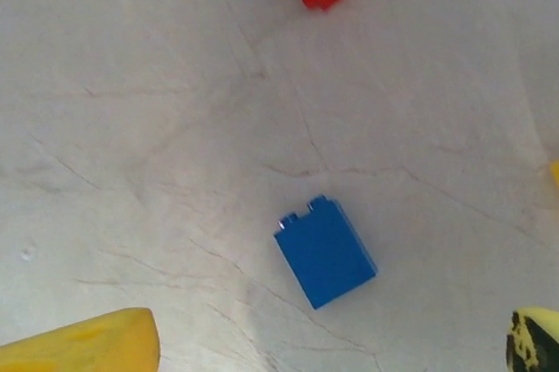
(1) I need the width of the blue brick at pixel (331,262).
A) 0.032 m B) 0.066 m
Solution: A)
